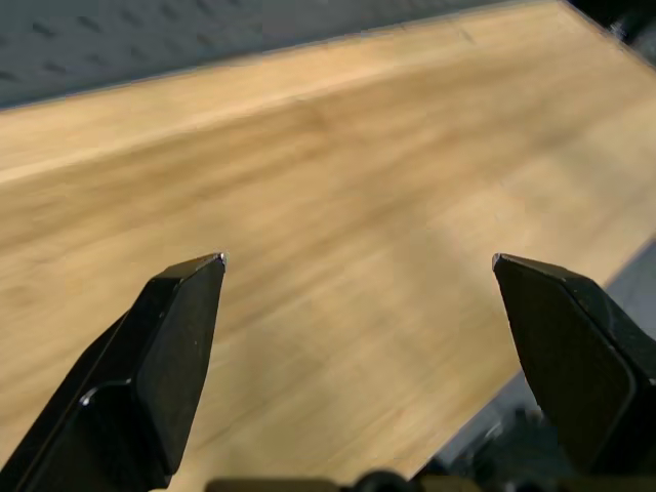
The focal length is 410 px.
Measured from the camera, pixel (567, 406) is 7.4 cm away.
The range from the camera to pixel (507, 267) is 10.3 cm.
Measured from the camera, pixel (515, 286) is 9.7 cm away.
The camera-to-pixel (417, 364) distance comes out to 22.1 cm.
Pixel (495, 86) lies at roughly 38.4 cm from the camera.
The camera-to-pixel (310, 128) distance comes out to 29.0 cm.
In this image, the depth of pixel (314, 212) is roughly 25.5 cm.
